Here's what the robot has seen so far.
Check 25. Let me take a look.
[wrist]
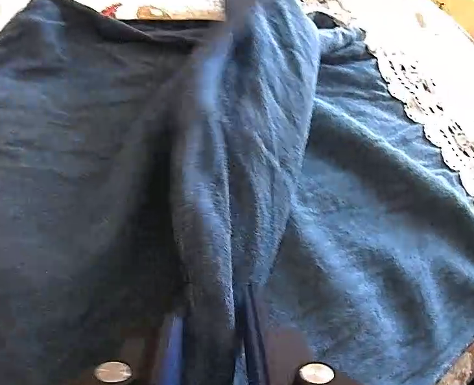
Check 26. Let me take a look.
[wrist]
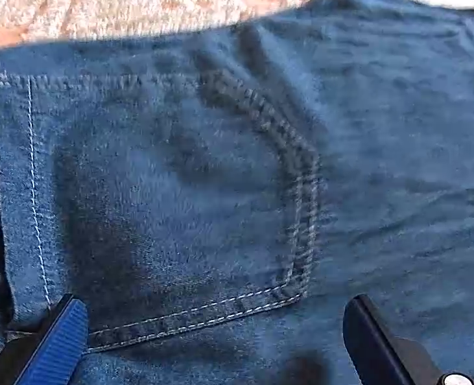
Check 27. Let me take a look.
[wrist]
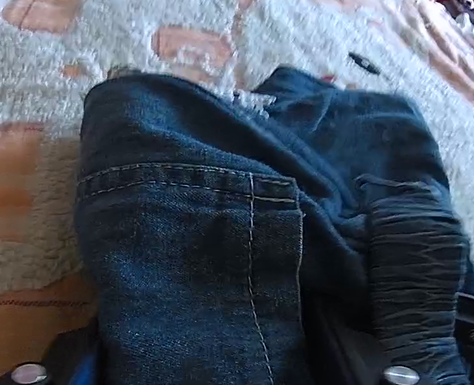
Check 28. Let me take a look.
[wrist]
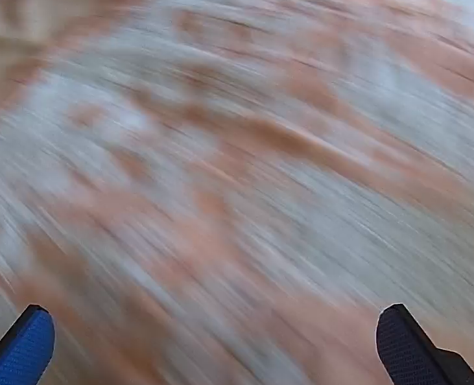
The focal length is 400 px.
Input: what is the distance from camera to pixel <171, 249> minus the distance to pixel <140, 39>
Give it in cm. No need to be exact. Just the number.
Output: -7
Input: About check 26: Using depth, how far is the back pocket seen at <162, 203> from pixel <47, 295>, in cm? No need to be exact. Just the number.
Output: 5
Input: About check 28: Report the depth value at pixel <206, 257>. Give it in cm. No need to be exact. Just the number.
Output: 14
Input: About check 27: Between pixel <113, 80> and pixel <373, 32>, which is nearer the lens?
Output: pixel <113, 80>
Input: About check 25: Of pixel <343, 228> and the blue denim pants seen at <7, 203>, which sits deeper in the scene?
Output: pixel <343, 228>
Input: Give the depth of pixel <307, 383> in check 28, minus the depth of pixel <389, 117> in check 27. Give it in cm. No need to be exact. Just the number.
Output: -7
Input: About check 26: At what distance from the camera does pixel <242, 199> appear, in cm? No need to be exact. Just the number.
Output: 14
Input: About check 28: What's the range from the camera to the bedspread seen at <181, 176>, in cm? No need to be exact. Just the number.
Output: 17
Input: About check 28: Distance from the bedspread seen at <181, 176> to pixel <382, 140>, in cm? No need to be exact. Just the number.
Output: 10
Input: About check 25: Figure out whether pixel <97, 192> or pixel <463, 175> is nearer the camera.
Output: pixel <97, 192>
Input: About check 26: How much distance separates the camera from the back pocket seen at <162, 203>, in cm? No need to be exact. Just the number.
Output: 13
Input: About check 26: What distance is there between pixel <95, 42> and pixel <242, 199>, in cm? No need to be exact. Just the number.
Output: 10
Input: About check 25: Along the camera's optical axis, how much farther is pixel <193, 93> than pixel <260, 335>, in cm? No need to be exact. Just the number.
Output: 5
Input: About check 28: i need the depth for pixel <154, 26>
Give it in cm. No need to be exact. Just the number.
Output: 22
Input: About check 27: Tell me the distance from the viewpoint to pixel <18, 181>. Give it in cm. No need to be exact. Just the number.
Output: 13
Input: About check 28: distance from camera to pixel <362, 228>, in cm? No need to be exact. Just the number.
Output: 16
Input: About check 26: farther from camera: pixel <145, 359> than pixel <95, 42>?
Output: no
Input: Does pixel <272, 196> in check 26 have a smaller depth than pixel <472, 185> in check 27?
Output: yes
